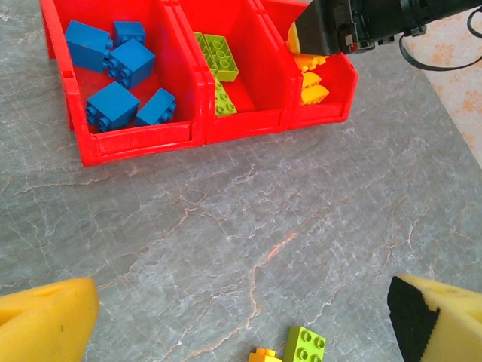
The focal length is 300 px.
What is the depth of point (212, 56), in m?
0.383
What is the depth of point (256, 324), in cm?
29.1
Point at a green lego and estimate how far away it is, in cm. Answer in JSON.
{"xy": [305, 346], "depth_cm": 28.2}
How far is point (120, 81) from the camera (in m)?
0.325
